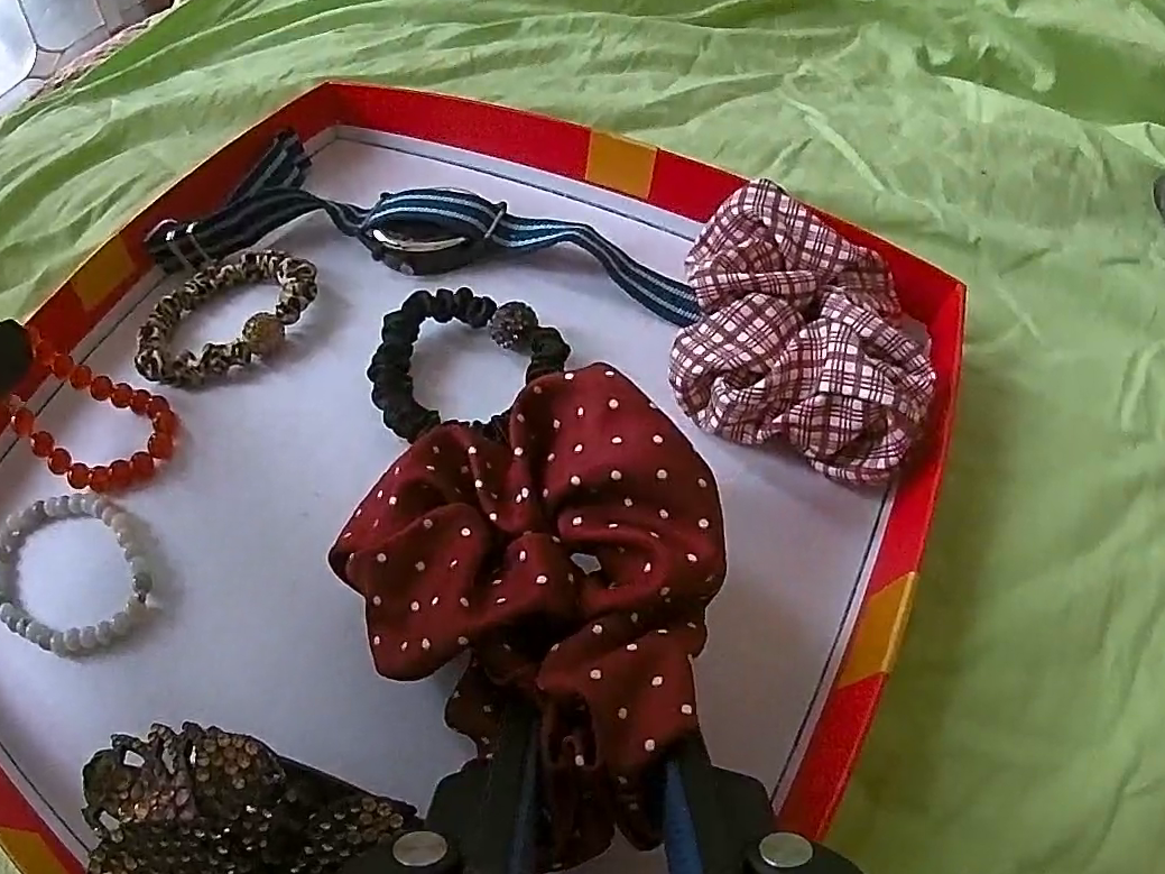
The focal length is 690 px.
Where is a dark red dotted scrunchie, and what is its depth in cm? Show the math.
Location: (561, 555)
Edges: (447, 718), (716, 488)
Size in pixels = √((716 − 447)² + (718 − 488)²) = 354 px
Actual size ≈ 6.5 cm
Distance = focal length × actual size ÷ size in pixels = 690 × 6.5 ÷ 354 = 12.7 cm
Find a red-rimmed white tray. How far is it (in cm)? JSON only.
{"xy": [256, 642], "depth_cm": 15.0}
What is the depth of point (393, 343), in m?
0.181
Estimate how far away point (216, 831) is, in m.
0.096
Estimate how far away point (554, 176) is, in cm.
23.0
